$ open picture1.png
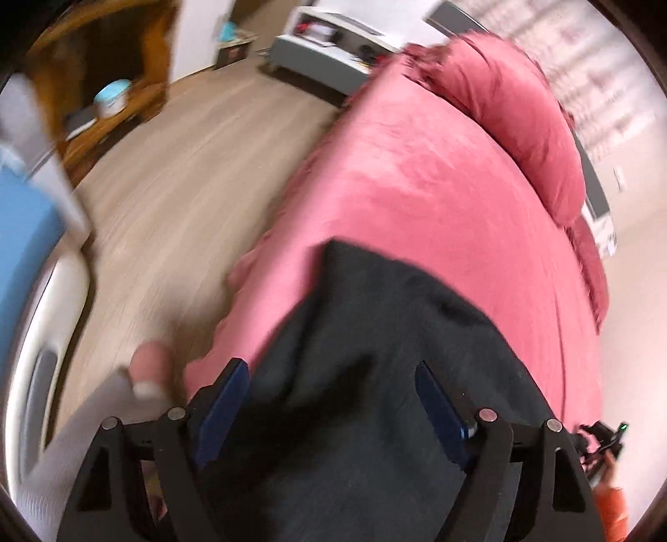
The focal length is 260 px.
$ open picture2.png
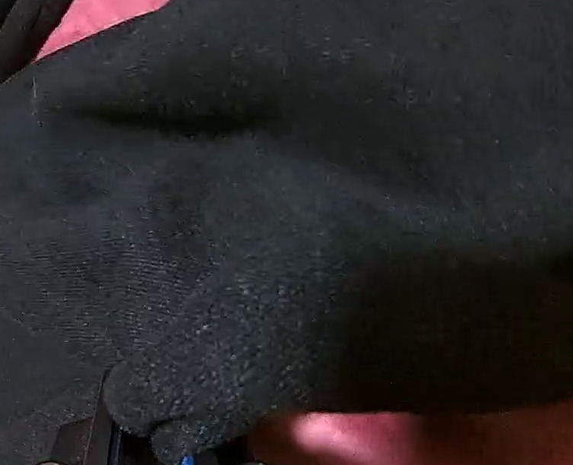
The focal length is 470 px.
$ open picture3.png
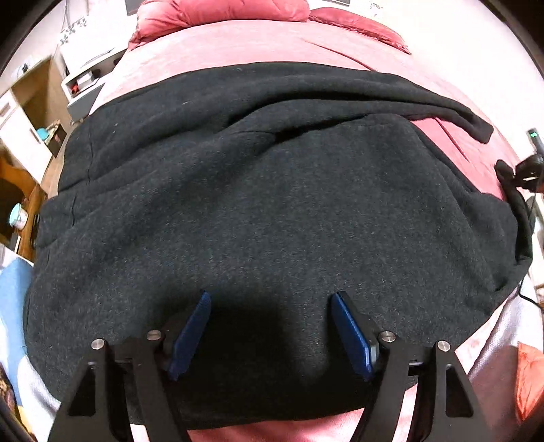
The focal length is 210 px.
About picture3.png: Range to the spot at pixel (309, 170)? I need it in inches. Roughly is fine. That's 6 in.
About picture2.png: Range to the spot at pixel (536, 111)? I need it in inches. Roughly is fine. 3 in, roughly.
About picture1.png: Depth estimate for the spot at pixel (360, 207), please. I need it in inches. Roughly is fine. I'd estimate 9 in.
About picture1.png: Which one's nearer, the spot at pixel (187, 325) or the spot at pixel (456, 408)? Should be the spot at pixel (456, 408).
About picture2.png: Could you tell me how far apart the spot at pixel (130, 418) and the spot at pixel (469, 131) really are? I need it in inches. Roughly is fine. I'd say 4 in.
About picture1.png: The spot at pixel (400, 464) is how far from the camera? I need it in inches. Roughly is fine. Estimated at 5 in.
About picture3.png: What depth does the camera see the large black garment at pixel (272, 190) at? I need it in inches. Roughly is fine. Looks like 6 in.
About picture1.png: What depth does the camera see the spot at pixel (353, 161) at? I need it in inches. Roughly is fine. About 10 in.
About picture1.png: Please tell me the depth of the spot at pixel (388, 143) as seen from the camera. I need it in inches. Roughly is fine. The camera is 11 in from the spot at pixel (388, 143).
